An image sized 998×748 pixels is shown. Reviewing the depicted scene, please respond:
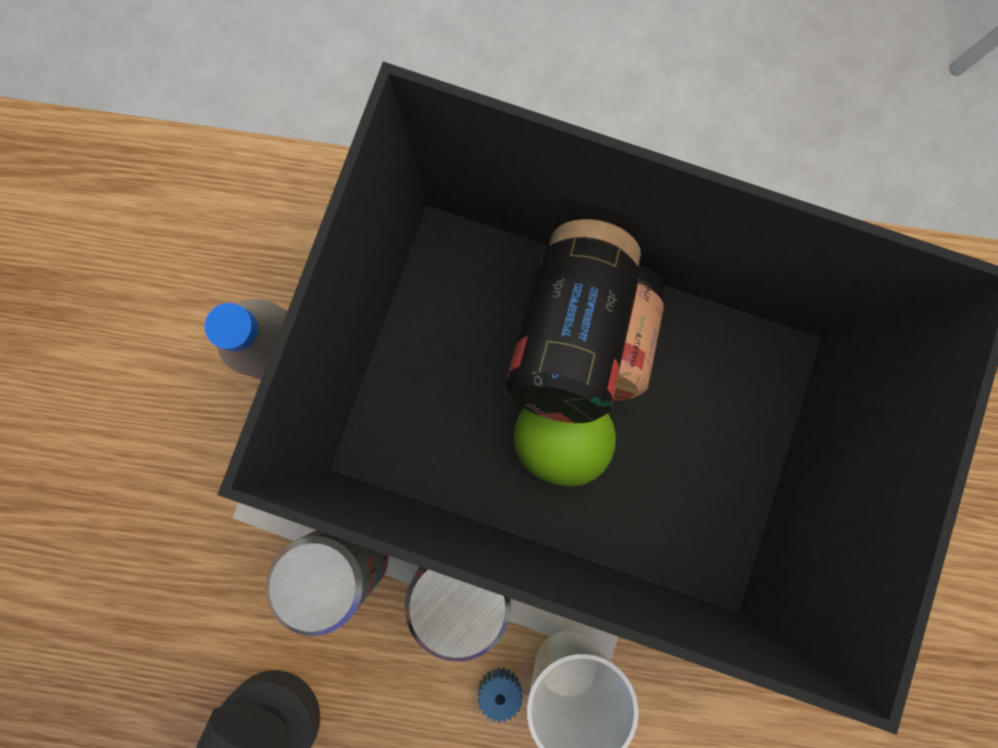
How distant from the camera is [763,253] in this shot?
1.479 feet

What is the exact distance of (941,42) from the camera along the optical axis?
1266mm

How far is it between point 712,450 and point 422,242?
0.313m

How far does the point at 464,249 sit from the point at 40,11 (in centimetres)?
121.5

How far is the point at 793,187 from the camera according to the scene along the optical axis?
4.057 ft

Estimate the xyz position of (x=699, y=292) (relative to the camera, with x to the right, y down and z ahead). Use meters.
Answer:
(0.174, -0.071, 0.578)

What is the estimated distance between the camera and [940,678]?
565mm

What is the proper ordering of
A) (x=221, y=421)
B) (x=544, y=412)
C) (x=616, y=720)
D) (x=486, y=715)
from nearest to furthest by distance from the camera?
1. (x=544, y=412)
2. (x=616, y=720)
3. (x=486, y=715)
4. (x=221, y=421)

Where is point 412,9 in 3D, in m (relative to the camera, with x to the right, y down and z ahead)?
(-0.163, -0.692, 1.266)

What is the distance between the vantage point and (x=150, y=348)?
589 millimetres

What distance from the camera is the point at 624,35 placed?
4.146 ft

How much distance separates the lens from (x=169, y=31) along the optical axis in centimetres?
126.0

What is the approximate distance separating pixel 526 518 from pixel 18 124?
58.0 cm

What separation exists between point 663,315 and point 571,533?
206mm

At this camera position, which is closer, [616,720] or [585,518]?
[616,720]

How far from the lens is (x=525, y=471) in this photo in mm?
576

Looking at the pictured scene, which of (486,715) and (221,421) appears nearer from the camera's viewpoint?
(486,715)
